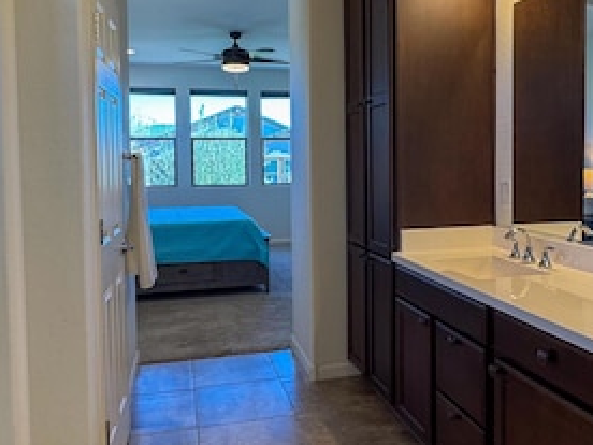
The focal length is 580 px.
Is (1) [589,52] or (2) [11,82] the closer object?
(2) [11,82]

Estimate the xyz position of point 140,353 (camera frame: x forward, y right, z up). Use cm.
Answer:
(411, -103, -88)

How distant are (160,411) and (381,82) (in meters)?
2.07

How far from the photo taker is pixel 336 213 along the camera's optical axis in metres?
3.50

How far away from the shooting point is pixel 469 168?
2744 millimetres

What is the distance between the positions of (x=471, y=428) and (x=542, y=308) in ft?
2.01

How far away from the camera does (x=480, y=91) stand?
2712 millimetres

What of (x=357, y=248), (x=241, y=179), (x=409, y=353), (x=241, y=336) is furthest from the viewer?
(x=241, y=179)

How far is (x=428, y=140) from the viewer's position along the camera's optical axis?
268 centimetres

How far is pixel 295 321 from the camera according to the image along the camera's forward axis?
4034 mm

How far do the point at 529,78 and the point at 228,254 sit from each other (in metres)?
3.65

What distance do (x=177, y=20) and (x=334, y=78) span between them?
2.96m

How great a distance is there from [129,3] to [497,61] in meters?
3.66

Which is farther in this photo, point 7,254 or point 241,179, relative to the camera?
point 241,179

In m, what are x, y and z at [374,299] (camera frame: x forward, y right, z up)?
(3.05, 0.43, -0.40)

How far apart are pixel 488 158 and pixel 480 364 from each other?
3.75 feet

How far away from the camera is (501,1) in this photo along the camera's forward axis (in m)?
2.65

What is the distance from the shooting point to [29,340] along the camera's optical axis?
6.16ft

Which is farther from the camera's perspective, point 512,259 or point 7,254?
point 512,259

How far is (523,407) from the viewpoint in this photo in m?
1.77

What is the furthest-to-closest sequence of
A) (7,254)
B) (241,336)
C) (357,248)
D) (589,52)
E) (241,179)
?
1. (241,179)
2. (241,336)
3. (357,248)
4. (589,52)
5. (7,254)

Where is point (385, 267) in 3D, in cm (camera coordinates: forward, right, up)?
(286, 46, -22)

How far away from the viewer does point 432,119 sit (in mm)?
2669
